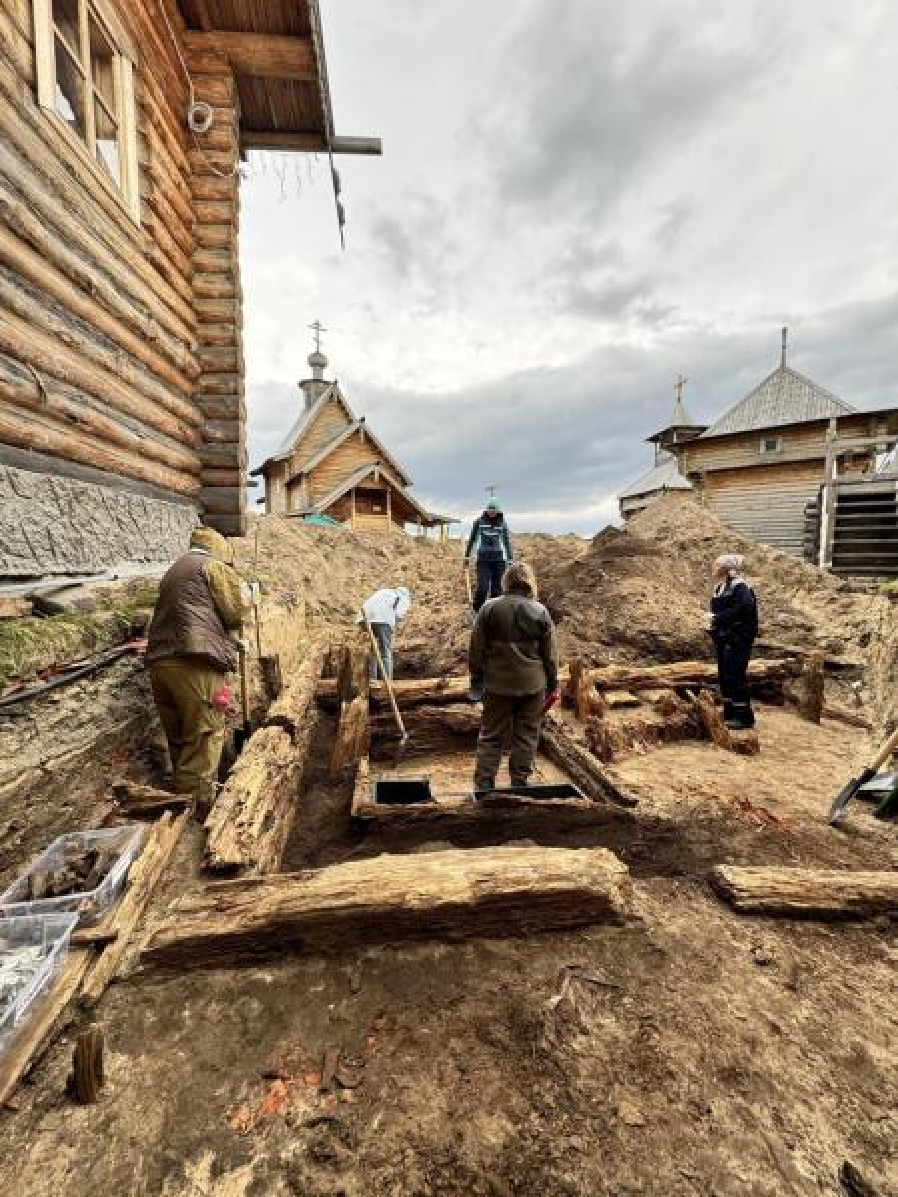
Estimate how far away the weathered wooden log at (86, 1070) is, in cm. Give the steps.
Edge pixels: (86, 1027), (86, 1106)
Physical size: about 25.2 cm
Size in the image = 1106 - 1027 = 79 px
Focal length: about 500 px
Depth = focal length * physical size / size in the image = 500 * 25.2 / 79 = 159.5 cm
